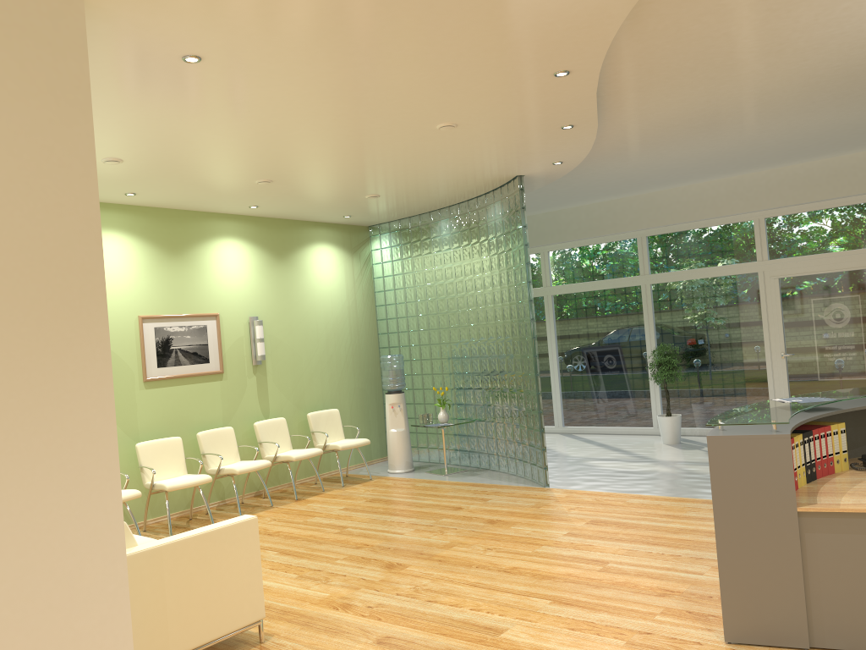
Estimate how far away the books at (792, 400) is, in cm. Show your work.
Edges: (773, 399), (811, 400)
Actual span ≈ 23.6 cm
Apparent span = √((811 - 773)² + (400 - 399)²) = 38 px
Focal length ≈ 750 px
Depth = focal length · actual span / apparent span = 750 · 23.6 / 38 = 465.8 cm
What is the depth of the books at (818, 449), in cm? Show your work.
Edges: (811, 424), (833, 473)
Actual span ≈ 32.3 cm
Apparent span = √((833 - 811)² + (473 - 424)²) = 54 px
Depth = focal length · actual span / apparent span = 750 · 32.3 / 54 = 448.6 cm
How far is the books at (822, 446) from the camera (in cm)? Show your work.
Edges: (824, 424), (824, 476)
Actual span ≈ 31.5 cm
Apparent span = 476 - 424 = 52 px
Depth = focal length · actual span / apparent span = 750 · 31.5 / 52 = 454.3 cm
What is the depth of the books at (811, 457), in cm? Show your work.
Edges: (804, 425), (816, 478)
Actual span ≈ 32.4 cm
Apparent span = √((816 - 804)² + (478 - 425)²) = 54 px
Depth = focal length · actual span / apparent span = 750 · 32.4 / 54 = 450.0 cm
